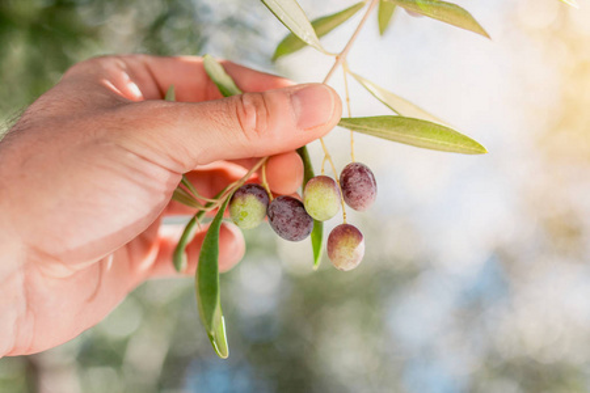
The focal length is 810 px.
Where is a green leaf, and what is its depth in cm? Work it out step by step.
Position in the image: (211, 286)
Opposite edges: (220, 356), (226, 198)
Size in the image = sqrt((226 - 220)^2 + (356 - 198)^2) = 158 px
Real size ≈ 4.7 cm
Distance from the camera = focal length * real size / size in the image = 810 * 4.7 / 158 = 24.1 cm
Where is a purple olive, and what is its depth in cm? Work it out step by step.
Position in the image: (358, 186)
Opposite edges: (353, 163), (363, 210)
Size in the image = sqrt((363 - 353)^2 + (210 - 163)^2) = 48 px
Real size ≈ 1.5 cm
Distance from the camera = focal length * real size / size in the image = 810 * 1.5 / 48 = 25.3 cm
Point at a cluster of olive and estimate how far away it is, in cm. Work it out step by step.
Position in the image: (312, 210)
Opposite edges: (230, 210), (366, 208)
Size in the image = sqrt((366 - 230)^2 + (210 - 208)^2) = 136 px
Real size ≈ 4.2 cm
Distance from the camera = focal length * real size / size in the image = 810 * 4.2 / 136 = 25.0 cm
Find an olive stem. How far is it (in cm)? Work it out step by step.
Position in the image: (348, 105)
Opposite edges: (345, 62), (353, 161)
Size in the image = sqrt((353 - 345)^2 + (161 - 62)^2) = 99 px
Real size ≈ 3.2 cm
Distance from the camera = focal length * real size / size in the image = 810 * 3.2 / 99 = 26.2 cm
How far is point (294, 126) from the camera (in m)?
0.263
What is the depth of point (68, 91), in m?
0.288
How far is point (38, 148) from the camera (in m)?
0.260
